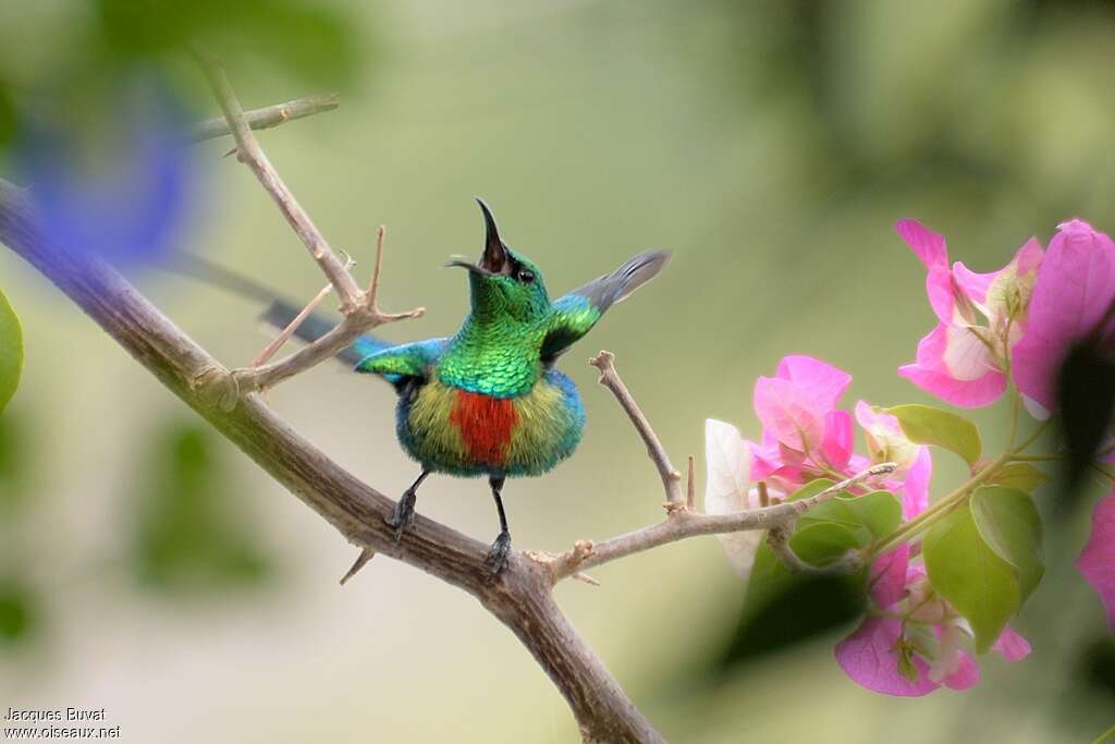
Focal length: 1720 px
1. Along its longest axis, how long is the tree branch @ (x=685, y=512)?
~3.7 in.
2. Determine the physical width of the thorny branch @ (x=313, y=239).
~1.7 in.
3. Can you tell how far the pink bougainvillea flower @ (x=968, y=320) is from the camera?
~14.4 in.
4. hey which is further back, the thorny branch @ (x=313, y=239) or the tree branch @ (x=685, y=512)
The tree branch.
5. Estimate, in the real 3D scene, the distance from the tree branch @ (x=685, y=512) to the thorny branch @ (x=313, y=239).
~5.1 in.
